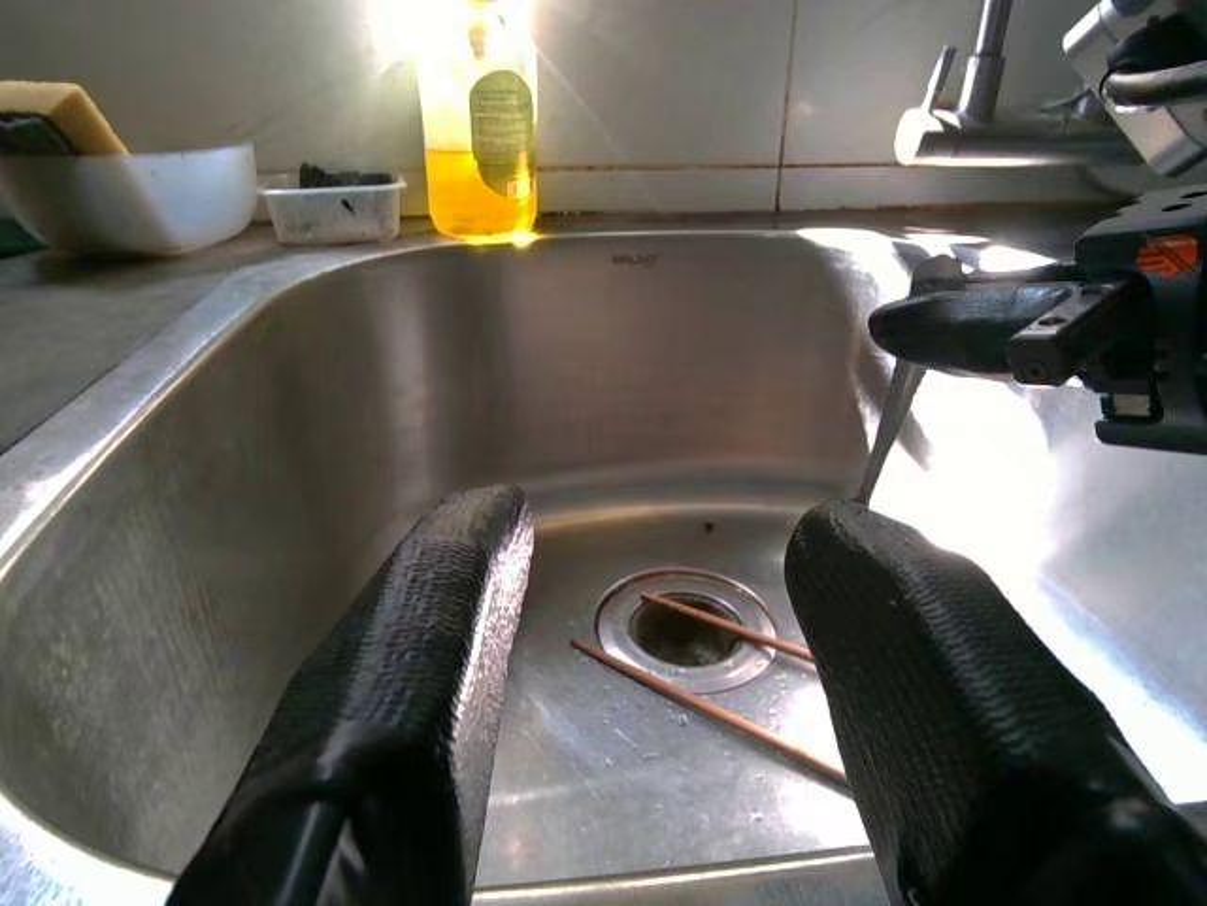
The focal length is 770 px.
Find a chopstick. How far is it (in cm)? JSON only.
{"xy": [689, 699], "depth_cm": 40.9}
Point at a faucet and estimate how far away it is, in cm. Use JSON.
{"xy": [1070, 133], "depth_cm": 45.5}
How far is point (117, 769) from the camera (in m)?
0.176
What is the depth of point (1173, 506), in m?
0.361
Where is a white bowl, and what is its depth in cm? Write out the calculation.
Location: (191, 199)
Endpoints: (127, 156), (131, 252)
Span in pixels = sqrt((131 - 127)**2 + (252 - 156)**2) = 96 px
True span ~ 5.0 cm
Depth = focal length * true span / span in pixels = 770 * 5.0 / 96 = 40.1 cm
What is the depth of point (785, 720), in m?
0.398
